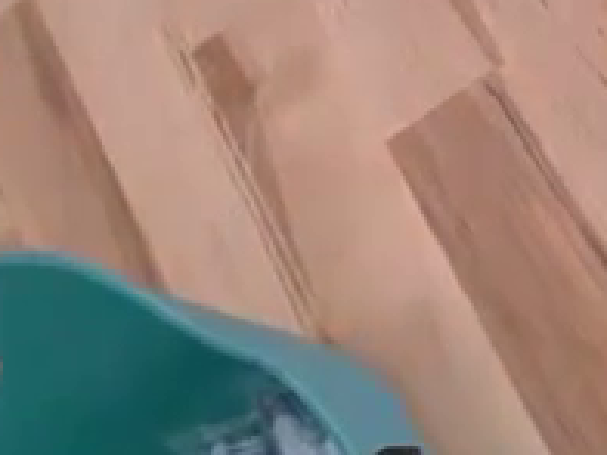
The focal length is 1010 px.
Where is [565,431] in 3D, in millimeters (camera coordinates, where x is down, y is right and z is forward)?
(56, 72, 266)

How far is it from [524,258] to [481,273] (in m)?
0.01

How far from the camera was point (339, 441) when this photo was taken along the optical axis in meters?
0.22

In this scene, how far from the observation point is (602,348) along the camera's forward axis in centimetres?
26.3

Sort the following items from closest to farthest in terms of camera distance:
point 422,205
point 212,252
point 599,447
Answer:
point 599,447
point 422,205
point 212,252

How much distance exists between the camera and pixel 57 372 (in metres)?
0.27

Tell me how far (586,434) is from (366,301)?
0.08m

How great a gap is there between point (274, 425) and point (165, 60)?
126 mm

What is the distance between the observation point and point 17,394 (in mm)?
269

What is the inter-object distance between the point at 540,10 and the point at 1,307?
161 millimetres

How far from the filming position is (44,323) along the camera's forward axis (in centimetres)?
23.9

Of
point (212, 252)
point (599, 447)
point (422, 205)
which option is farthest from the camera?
point (212, 252)

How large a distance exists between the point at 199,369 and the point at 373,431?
0.218ft

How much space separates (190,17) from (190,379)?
0.394 ft

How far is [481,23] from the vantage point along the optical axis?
29.2 centimetres

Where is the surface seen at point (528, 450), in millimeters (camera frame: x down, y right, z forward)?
(62, 62, 270)

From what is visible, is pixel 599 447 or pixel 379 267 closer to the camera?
pixel 599 447

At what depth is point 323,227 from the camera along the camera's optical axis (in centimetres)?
31.1

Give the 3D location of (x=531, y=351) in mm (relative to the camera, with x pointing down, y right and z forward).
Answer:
(34, 63, 273)

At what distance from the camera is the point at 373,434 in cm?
24.5

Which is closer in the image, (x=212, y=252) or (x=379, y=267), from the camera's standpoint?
(x=379, y=267)

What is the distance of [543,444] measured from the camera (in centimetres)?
26.9
